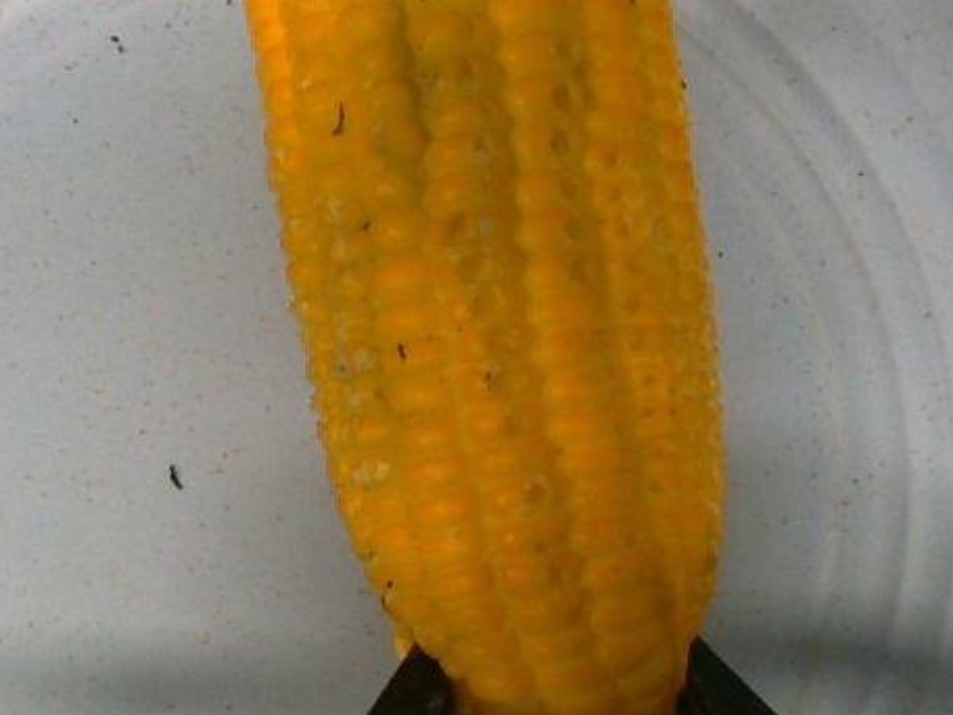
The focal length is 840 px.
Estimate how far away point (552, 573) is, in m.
0.082
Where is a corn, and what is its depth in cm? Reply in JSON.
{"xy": [479, 155], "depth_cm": 8.0}
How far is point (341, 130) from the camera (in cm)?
8.4
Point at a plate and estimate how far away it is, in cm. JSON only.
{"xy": [95, 647], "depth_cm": 12.6}
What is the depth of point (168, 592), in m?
0.126
